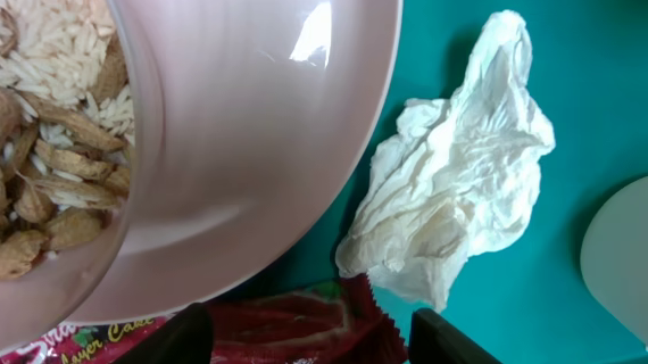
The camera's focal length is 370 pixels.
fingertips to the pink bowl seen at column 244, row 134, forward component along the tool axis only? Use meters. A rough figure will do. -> 0.04 m
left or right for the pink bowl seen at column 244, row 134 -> Left
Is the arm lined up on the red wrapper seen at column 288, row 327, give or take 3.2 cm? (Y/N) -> Y
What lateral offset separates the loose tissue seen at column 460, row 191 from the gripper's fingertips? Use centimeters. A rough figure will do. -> Right 5 cm
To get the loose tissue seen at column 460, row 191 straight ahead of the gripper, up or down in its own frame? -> Up
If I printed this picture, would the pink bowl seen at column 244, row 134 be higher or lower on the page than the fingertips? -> Higher
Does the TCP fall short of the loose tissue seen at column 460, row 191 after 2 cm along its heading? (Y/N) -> Y
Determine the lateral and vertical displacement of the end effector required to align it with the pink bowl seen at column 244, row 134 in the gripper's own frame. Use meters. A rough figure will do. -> Left 0.02 m, up 0.04 m
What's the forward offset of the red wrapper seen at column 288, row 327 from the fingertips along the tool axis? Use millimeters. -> 11 mm
